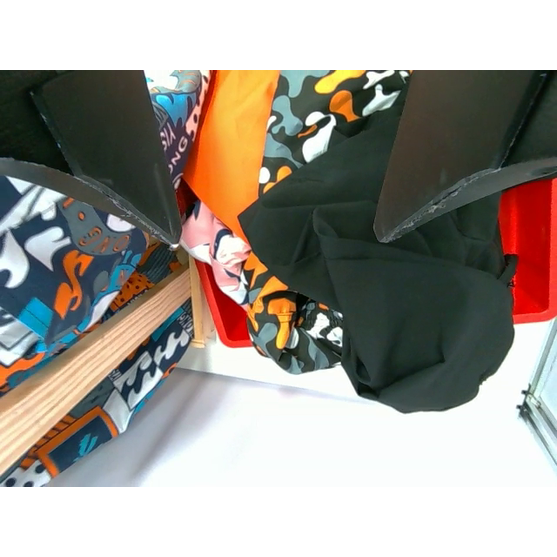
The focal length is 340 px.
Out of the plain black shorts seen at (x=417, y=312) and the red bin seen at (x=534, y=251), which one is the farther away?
red bin
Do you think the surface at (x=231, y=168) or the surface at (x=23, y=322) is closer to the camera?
surface at (x=23, y=322)
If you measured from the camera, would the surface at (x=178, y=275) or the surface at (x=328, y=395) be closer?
surface at (x=178, y=275)
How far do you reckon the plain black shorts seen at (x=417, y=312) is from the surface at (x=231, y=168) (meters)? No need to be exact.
0.24
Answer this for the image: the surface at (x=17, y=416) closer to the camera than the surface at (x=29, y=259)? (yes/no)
No.
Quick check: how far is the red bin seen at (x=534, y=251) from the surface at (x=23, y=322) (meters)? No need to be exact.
0.50
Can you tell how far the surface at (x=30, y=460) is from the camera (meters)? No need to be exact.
0.40
